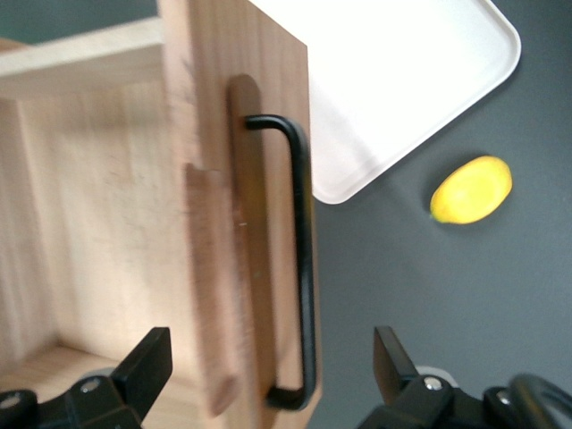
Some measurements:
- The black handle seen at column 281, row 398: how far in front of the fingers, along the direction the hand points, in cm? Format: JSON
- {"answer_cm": 3.4}
